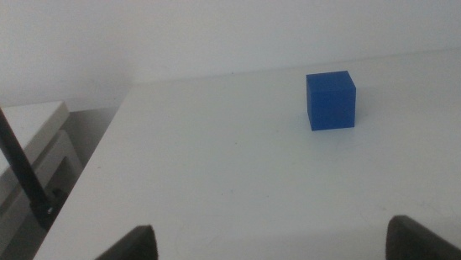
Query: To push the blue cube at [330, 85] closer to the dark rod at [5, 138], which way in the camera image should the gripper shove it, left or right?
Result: left
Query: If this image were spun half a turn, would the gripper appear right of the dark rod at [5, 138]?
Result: no
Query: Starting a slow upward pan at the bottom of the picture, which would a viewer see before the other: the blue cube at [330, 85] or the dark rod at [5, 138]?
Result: the dark rod
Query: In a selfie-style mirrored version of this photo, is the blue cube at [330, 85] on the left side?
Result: yes
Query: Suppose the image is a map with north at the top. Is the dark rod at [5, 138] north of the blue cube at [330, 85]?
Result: no
